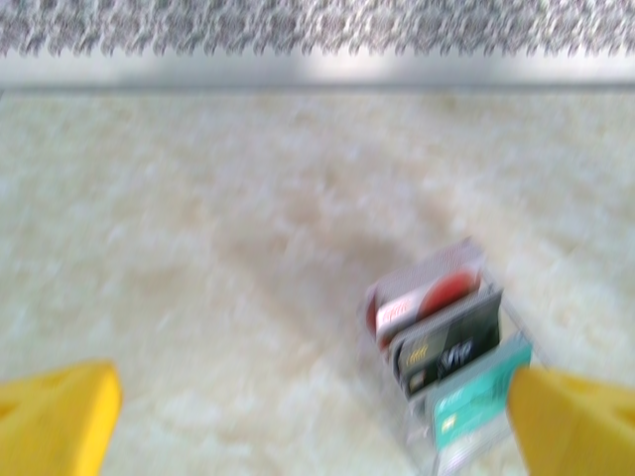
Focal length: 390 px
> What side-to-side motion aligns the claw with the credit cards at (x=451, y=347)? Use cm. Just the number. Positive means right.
+9.3
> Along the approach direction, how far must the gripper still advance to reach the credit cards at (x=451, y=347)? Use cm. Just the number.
13.6
